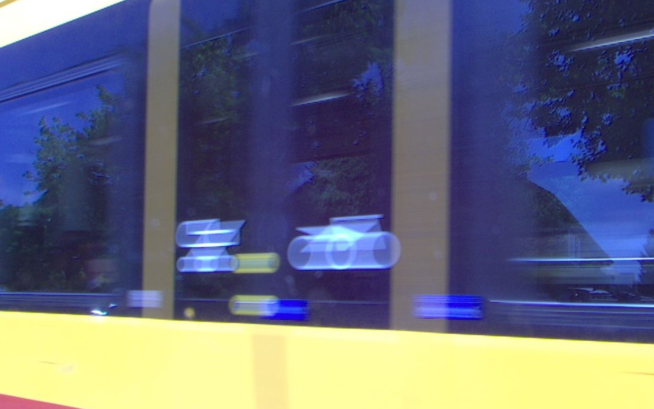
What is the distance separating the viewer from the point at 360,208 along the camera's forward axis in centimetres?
249

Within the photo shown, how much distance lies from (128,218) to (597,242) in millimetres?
2520

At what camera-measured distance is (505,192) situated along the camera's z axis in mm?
2411

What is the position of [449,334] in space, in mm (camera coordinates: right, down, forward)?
(422, 430, 2119)

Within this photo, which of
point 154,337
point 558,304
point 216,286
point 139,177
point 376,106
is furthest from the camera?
point 139,177

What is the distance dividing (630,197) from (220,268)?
1.74 metres

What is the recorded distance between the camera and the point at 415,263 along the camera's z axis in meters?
2.33

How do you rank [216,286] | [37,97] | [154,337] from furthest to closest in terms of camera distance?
[37,97], [154,337], [216,286]

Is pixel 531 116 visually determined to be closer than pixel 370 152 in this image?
No

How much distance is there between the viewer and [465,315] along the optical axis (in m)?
2.13

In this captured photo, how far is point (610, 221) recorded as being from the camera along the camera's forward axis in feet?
6.70

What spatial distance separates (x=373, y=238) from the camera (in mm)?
2402

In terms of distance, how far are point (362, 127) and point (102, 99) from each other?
69.1 inches

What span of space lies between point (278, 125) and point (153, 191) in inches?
80.6

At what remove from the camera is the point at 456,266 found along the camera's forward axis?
2.32 m

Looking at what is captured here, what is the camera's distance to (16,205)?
855cm

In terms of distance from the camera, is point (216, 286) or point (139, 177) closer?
point (216, 286)

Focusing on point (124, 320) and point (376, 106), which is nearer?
point (376, 106)

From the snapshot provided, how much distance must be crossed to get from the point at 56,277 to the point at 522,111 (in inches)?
129

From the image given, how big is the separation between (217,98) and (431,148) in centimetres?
101

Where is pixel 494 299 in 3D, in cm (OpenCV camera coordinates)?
(57, 31, 210)

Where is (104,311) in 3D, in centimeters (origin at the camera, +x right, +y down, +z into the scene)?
(-115, 54, 335)

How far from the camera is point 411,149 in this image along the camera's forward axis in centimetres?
240
